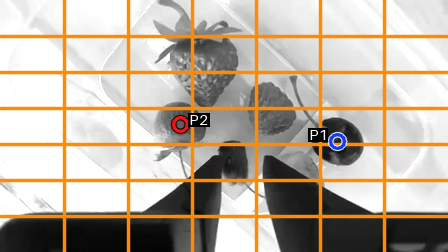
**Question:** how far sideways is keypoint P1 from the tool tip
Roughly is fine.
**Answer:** right: 48 millimetres

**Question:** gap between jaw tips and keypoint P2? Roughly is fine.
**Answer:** 38 millimetres

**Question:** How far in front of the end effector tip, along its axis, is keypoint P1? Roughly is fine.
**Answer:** 12 millimetres

